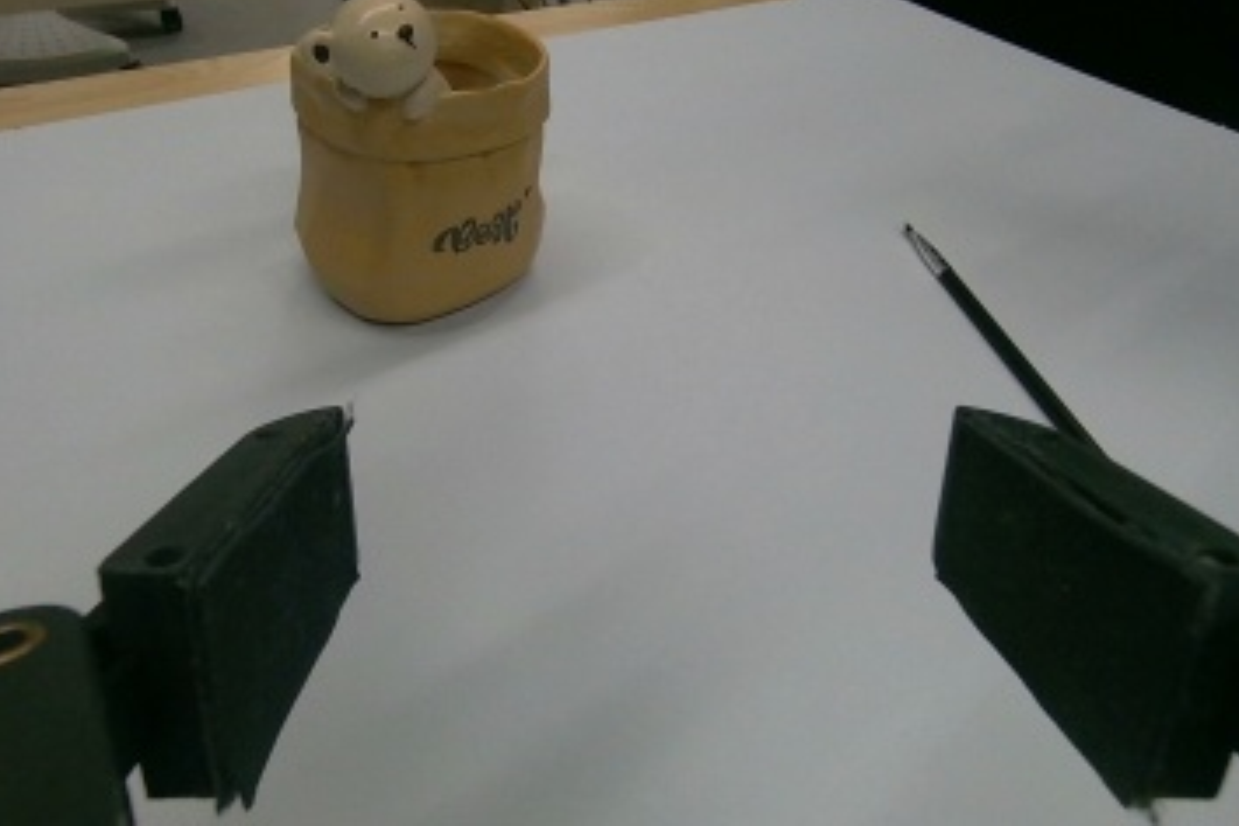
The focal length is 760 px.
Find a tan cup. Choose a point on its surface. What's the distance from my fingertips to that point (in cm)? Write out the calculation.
Where the fingertips would meet: pixel (632, 455), depth ≈ 11.4 cm
Tan cup: pixel (421, 215), depth ≈ 22.9 cm
Ahead = object depth - fingertip depth = 22.9 - 11.4 = 11.5 cm
Right of the fingertips ≈ -5.4 cm
Down from the fingertips ≈ -6.5 cm
Distance = sqrt(ahead^2 + right^2 + down^2) = sqrt(11.5^2 + (-5.4)^2 + (-6.5)^2) = 14.3 cm
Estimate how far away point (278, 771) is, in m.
0.156
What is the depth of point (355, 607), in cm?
18.3
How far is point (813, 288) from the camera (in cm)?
29.8
